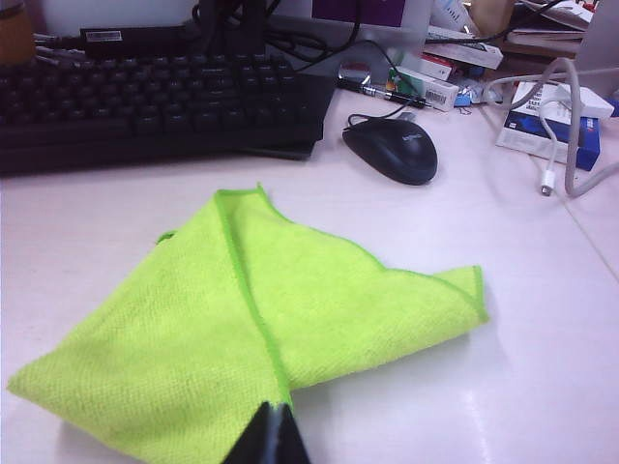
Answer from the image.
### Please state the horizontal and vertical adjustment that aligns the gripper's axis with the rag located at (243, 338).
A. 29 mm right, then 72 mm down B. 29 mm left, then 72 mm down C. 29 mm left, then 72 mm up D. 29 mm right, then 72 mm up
B. 29 mm left, then 72 mm down

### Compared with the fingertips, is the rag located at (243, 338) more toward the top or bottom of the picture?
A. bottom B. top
B. top

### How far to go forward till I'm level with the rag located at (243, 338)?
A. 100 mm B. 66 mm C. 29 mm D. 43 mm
A. 100 mm

